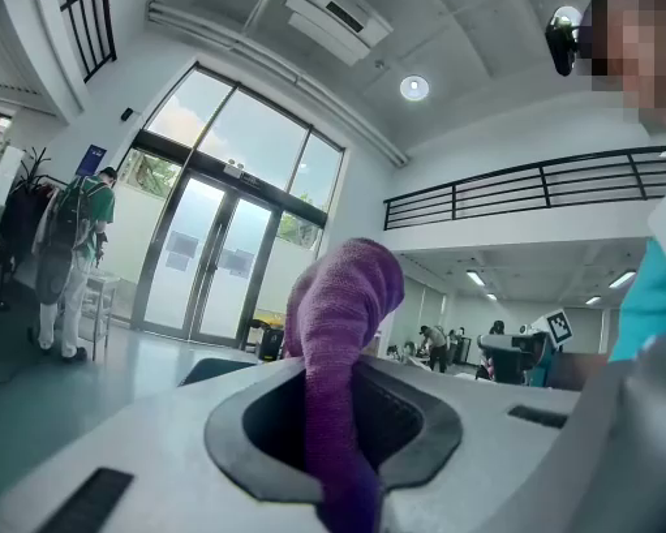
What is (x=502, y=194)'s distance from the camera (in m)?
2.472

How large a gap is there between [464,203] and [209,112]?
15.115ft

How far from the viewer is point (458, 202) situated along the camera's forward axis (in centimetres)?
305.8

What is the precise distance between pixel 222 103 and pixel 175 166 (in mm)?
1438

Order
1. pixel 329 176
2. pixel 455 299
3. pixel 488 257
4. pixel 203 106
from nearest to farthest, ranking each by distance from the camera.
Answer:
pixel 203 106, pixel 488 257, pixel 329 176, pixel 455 299

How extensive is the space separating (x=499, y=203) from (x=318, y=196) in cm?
318.5

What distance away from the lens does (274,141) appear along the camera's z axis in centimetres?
315.8

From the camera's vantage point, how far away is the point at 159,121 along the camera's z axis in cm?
196.3

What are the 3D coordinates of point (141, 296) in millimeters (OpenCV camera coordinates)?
(-2589, 431, 2005)

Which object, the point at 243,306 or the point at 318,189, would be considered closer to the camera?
the point at 243,306

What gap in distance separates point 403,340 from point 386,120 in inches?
237.56

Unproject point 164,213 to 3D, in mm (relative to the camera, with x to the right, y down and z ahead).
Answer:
(-2319, -730, 2152)

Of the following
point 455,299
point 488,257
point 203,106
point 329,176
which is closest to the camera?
point 203,106

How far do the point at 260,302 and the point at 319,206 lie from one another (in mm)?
2135

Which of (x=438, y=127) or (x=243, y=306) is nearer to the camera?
(x=243, y=306)

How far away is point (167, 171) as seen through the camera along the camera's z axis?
2156 mm

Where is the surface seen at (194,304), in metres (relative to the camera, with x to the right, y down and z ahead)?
(-1.995, 0.564, 2.473)

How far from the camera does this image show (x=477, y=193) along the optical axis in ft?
9.206

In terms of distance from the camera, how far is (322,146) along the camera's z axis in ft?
12.497

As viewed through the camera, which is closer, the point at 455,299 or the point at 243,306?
the point at 243,306

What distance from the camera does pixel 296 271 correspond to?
136.23 inches

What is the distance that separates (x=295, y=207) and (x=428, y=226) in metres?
2.417

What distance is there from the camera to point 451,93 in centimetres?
298.2
